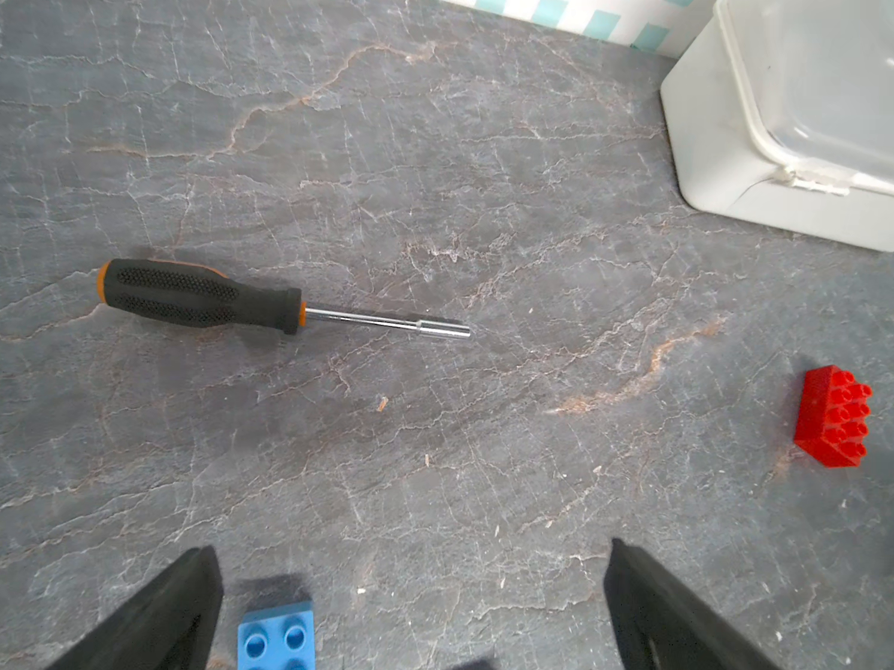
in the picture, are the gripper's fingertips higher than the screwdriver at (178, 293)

No.

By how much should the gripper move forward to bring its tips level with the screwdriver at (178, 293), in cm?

The screwdriver at (178, 293): 12.3 cm.

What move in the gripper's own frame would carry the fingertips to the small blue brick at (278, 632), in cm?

5.5 cm to the left, 9.1 cm down and 4.1 cm forward, relative to the hand.

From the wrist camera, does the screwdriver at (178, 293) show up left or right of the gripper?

From what I can see, left.

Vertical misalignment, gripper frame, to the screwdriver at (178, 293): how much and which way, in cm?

Should be 2.4 cm up.

